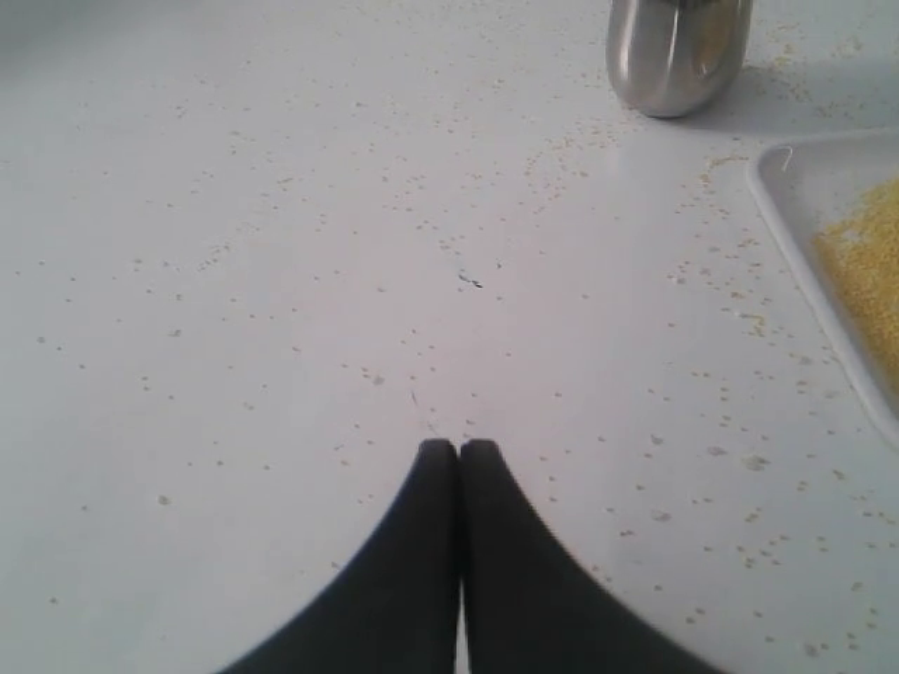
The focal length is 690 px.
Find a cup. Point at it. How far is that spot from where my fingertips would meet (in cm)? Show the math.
Where the fingertips would meet: at (457, 490), depth ≈ 12.0 cm
Cup: at (676, 58), depth ≈ 36.9 cm
Ahead = object depth - fingertip depth = 36.9 - 12.0 = 24.9 cm
Right of the fingertips ≈ 11.9 cm
Down from the fingertips ≈ -16.3 cm
Distance = √(ahead² + right² + down²) = √(24.9² + 11.9² + (-16.3)²) = 32.1 cm
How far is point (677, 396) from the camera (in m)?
0.272
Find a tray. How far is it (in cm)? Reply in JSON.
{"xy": [787, 162], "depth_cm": 35.1}
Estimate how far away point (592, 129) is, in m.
0.398
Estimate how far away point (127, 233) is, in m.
0.375
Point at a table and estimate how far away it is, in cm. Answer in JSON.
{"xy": [281, 281], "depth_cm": 33.8}
